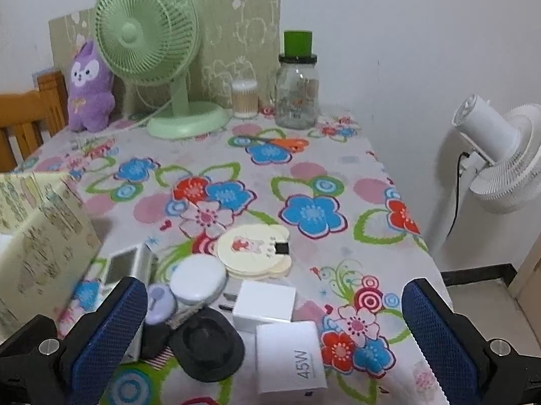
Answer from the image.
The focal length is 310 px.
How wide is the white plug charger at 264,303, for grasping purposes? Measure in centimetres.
About 4.5 cm
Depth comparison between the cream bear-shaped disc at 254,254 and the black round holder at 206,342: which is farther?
The cream bear-shaped disc
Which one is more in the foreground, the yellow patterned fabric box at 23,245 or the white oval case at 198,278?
The yellow patterned fabric box
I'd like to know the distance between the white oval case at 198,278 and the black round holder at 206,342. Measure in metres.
About 0.062 m
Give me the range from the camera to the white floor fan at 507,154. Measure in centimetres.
About 53.6 cm
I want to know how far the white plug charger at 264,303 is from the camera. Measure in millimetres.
About 230 mm
